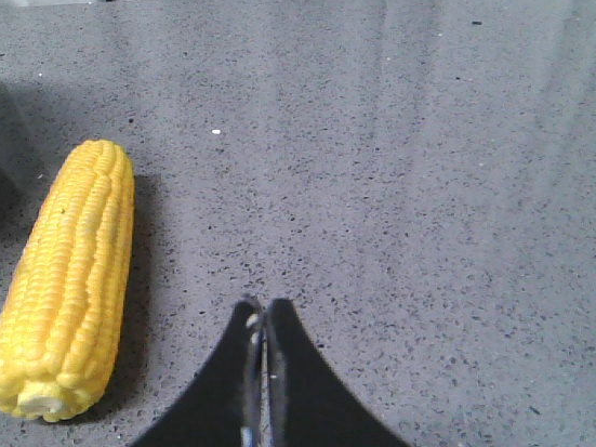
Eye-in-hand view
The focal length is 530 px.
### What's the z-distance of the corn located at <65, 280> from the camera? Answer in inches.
Close to 8.7 in.

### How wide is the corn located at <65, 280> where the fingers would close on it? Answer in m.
That'd be about 0.048 m.

